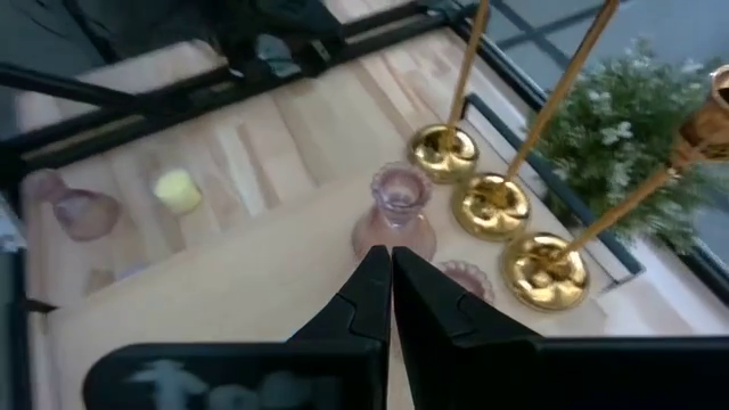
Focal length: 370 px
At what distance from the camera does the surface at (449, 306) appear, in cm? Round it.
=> 7 cm.
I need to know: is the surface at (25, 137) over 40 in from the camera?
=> No.
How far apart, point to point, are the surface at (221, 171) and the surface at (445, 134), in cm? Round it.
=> 34 cm.
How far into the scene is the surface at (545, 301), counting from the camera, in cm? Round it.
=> 28 cm.
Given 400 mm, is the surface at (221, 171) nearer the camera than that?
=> No.
